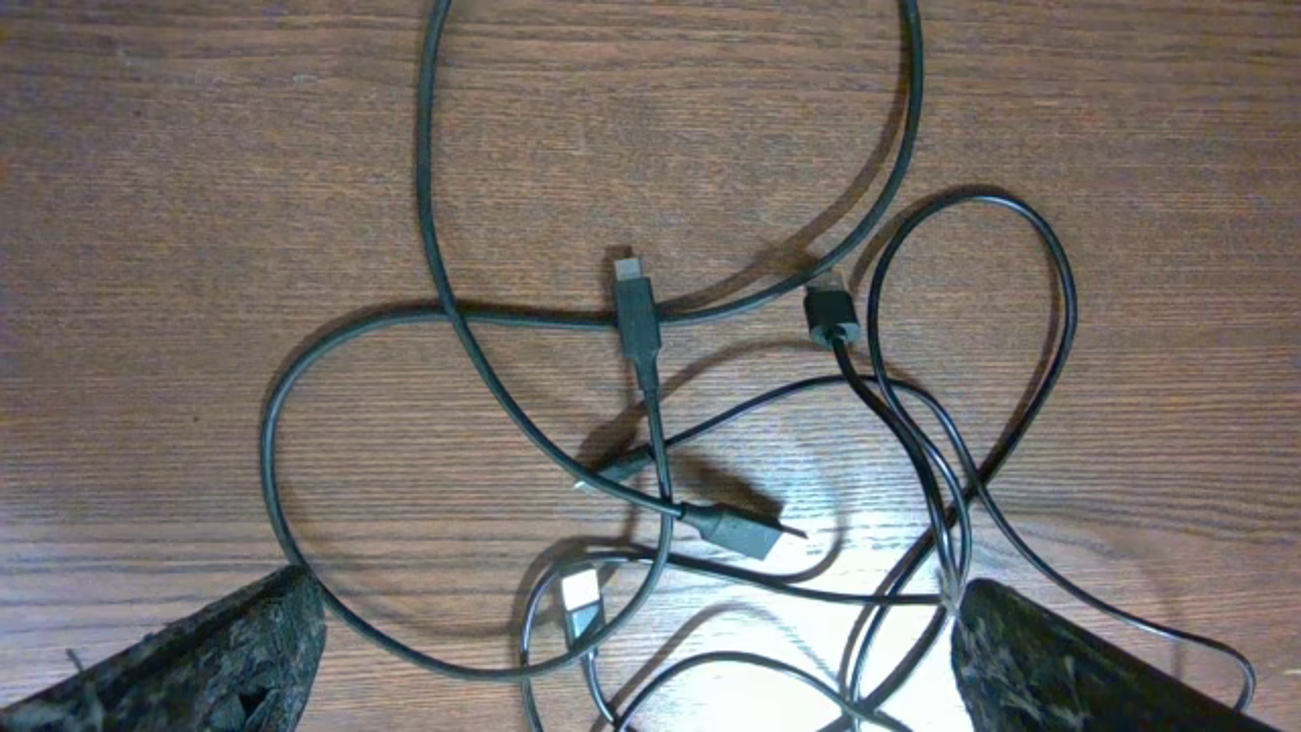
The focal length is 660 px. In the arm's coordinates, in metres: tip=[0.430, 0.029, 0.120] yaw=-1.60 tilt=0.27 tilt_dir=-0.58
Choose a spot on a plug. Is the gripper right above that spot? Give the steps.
Plug: pixel (828, 301)
Going straight down, the gripper lands at: (590, 394)
Error right in the picture ≈ 0.073 m
Error up in the picture ≈ 0.031 m
Picture right, in the arm's axes = (cos(yaw), sin(yaw)) = (cos(-1.60), sin(-1.60)) = (-0.029, -1.000)
Picture up, in the arm's axes = (-sin(yaw), cos(yaw)) = (1.000, -0.029)
Move = error right × picture right + error up × picture up = 0.073 × (-0.029, -1.000) + 0.031 × (1.000, -0.029) = (0.029, -0.074) m
New position = tip + move = (0.430, 0.029) + (0.029, -0.074) = (0.459, -0.045) m
Distance to move = √(0.029² + (-0.074)²) = 0.079 m
Lined up (within 0.02 m)? 0.079 ≥ 0.02, so no
